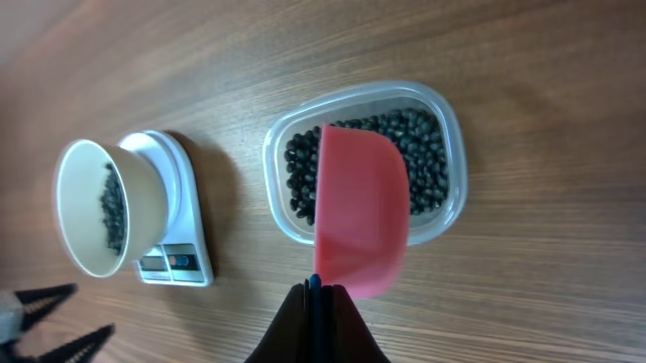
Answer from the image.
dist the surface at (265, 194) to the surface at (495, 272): 24.6 centimeters
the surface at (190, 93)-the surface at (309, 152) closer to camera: The surface at (309, 152)
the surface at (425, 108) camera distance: 24.0 centimeters
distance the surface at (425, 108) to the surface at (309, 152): 9.6 centimeters
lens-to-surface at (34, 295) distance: 41.1 centimeters
